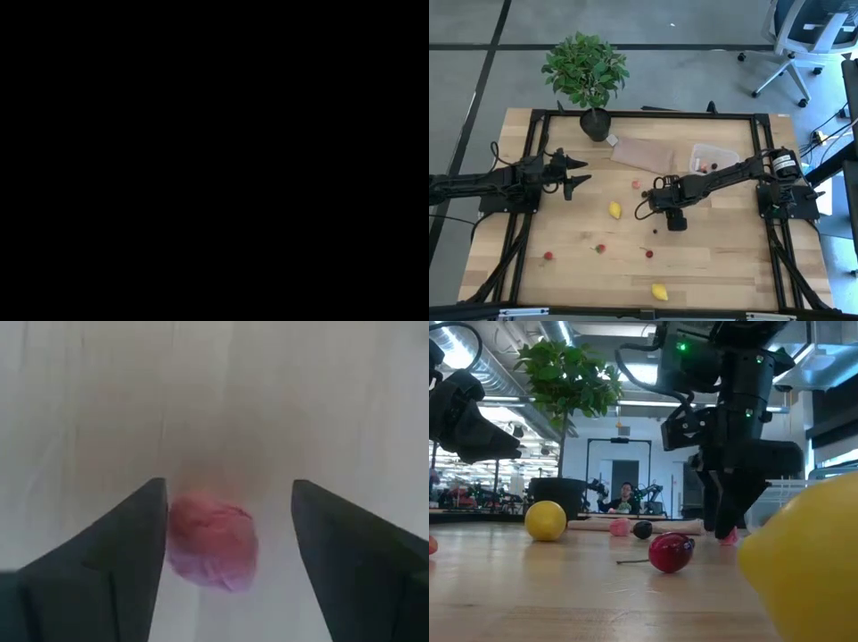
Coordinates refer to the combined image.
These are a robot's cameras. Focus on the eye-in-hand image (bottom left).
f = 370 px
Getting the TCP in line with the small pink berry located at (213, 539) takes 4 mm left and 4 mm down.
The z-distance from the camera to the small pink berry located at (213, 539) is 101 mm.
